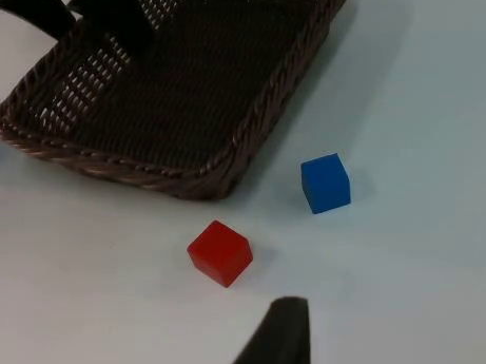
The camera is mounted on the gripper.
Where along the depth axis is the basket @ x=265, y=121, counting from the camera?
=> Roughly 18.9 inches.
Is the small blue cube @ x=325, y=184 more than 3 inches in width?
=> No.
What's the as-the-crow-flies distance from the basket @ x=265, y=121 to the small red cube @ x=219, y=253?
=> Roughly 4.2 inches.
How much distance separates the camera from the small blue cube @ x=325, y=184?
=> Roughly 18.2 inches.
